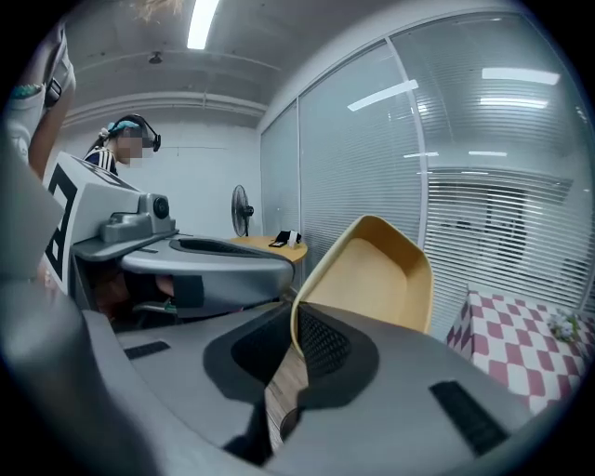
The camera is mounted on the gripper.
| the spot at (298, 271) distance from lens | 1.61 meters |
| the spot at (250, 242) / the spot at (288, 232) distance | 0.39 meters |
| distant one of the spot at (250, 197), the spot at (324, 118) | The spot at (250, 197) |
